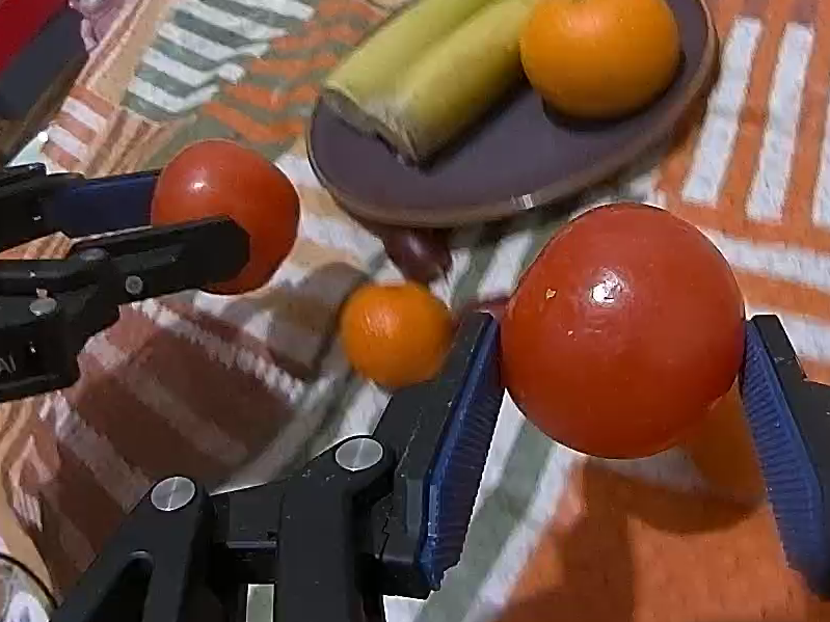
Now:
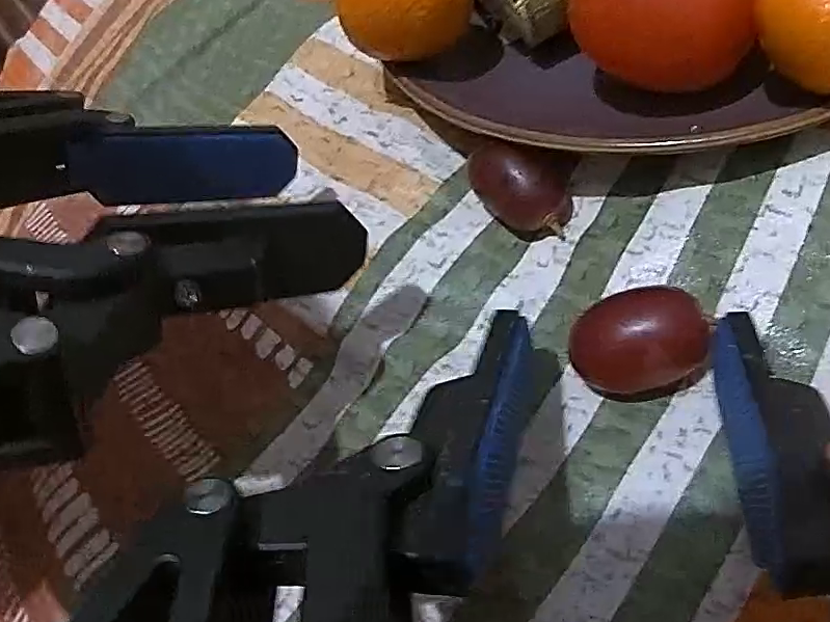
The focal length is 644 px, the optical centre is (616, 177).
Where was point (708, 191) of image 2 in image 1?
[529, 237]
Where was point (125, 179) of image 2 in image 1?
moved
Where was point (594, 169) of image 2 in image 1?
[463, 235]
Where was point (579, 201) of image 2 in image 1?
[455, 256]
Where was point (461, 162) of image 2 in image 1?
[380, 243]
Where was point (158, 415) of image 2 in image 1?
[198, 429]
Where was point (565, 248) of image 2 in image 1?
[449, 286]
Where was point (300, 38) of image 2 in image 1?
hidden
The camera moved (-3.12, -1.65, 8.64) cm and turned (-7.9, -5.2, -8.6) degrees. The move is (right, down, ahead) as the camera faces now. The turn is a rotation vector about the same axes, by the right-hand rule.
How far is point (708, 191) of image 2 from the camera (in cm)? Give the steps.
In image 1: (529, 237)
Lens distortion: small
Without the rotation = (529, 237) rotated by (7.9, 5.2, 8.6) degrees = (587, 139)
Parallax in x = 587 - 708 = -121 px
Pixels from centre = 587 - 616 = -29 px
Depth = (focal length * move right - pixels from centre * move ahead) / parallax = (644 * (-3.12) - (-29) * 8.64) / (-121) = (-2009.28 - (-250.56)) / (-121) = -1758.72 / (-121) = 14.5 cm
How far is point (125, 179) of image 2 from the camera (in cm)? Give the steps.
In image 1: it moved, so can't triangulate
Estimated depth ~ 11.4 cm
